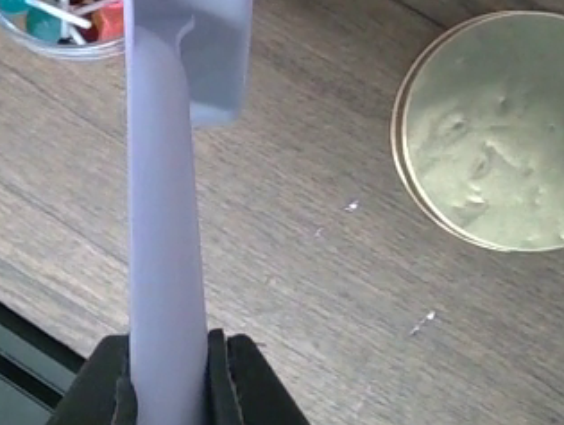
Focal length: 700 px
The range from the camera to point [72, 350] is 273 mm.
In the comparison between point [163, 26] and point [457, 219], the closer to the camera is point [163, 26].
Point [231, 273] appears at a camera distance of 269 mm.
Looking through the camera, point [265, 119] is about 262 mm away.
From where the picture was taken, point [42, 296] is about 269 mm away.
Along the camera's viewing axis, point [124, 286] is 269 mm out.
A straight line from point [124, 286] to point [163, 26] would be 167 mm long.
